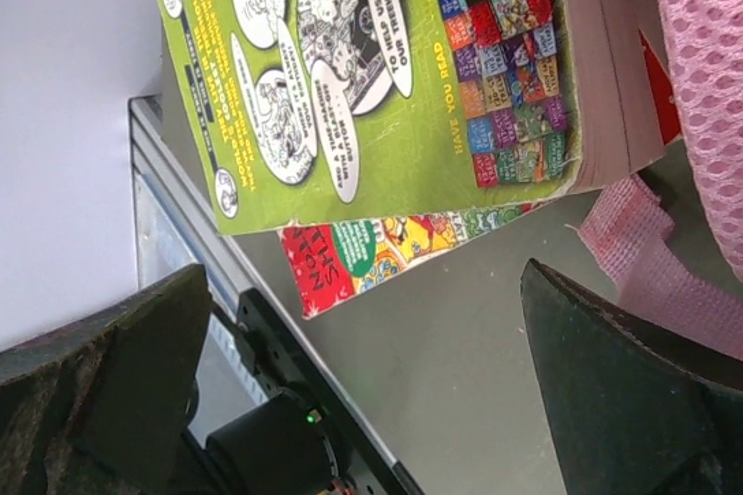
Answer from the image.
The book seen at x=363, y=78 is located 53 mm from the end effector's fingertips.
